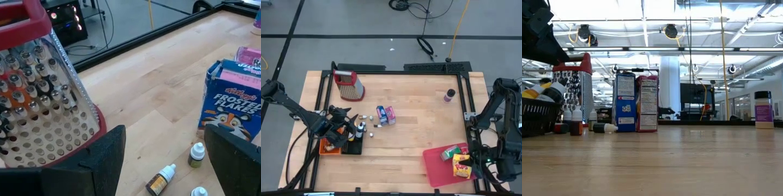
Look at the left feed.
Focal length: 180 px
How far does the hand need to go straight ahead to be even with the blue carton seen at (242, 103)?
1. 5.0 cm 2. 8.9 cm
2
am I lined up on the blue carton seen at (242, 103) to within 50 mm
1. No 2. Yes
1
